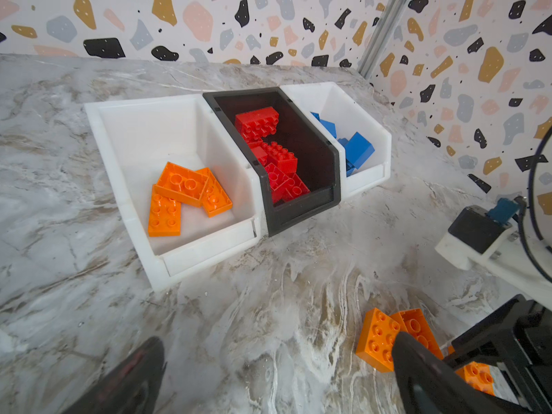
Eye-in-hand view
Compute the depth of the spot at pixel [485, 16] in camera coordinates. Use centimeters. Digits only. 50.7
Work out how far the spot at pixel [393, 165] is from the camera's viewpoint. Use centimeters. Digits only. 46.1
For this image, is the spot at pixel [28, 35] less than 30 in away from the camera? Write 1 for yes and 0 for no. 1
